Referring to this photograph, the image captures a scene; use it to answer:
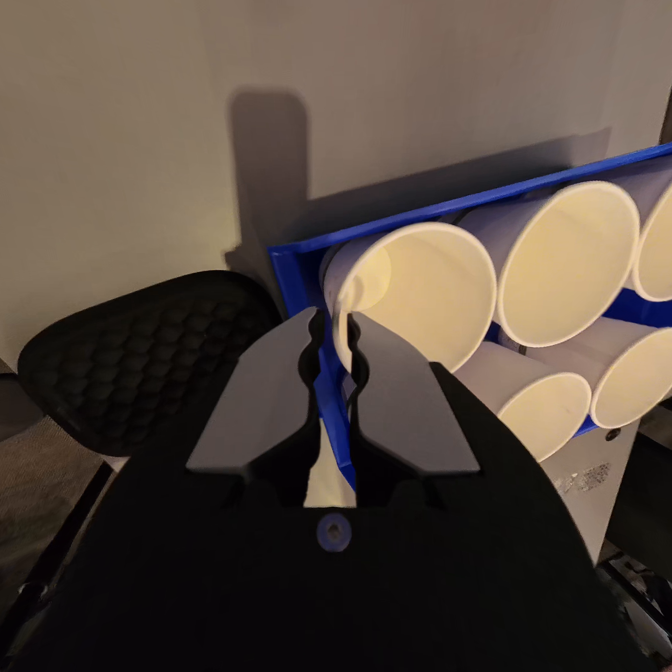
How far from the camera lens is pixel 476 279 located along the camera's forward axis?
0.148 metres

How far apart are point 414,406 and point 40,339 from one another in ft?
0.800

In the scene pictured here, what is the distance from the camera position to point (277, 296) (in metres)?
0.233

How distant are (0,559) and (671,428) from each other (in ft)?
12.842

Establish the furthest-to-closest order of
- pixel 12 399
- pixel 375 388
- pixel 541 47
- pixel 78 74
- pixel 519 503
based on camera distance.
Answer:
1. pixel 12 399
2. pixel 541 47
3. pixel 78 74
4. pixel 375 388
5. pixel 519 503

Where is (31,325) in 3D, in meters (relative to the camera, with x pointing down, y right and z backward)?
(-0.007, -0.211, -0.195)

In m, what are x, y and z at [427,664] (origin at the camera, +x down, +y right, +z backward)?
(0.042, 0.012, -0.036)

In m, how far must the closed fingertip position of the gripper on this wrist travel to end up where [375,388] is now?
0.066

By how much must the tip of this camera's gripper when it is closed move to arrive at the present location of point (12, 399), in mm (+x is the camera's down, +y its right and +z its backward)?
(81, -357, -169)

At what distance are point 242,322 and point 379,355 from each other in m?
0.146

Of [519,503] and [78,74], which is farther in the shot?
[78,74]

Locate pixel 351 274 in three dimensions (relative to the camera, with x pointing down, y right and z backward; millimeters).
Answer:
(-27, 7, -124)

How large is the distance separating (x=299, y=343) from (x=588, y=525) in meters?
0.976

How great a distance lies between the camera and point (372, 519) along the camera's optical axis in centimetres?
5.0

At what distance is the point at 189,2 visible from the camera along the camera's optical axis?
0.153m

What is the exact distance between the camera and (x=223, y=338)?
215 mm

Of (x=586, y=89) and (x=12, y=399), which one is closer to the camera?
(x=586, y=89)

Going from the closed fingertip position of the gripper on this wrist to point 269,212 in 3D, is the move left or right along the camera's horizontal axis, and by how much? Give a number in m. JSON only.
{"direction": "left", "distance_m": 0.048}

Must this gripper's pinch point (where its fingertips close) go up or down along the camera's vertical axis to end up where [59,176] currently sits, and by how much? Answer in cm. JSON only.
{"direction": "up", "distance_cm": 8.5}

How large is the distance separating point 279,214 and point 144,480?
19.0 centimetres

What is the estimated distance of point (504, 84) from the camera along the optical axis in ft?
0.690

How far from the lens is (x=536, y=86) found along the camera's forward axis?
0.217 metres

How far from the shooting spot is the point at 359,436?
0.070 meters

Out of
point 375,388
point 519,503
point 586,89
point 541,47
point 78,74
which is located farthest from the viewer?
point 586,89

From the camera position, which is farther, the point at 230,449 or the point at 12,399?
the point at 12,399

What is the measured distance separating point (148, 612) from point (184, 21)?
24.8 cm

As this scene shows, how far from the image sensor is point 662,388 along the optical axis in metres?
0.231
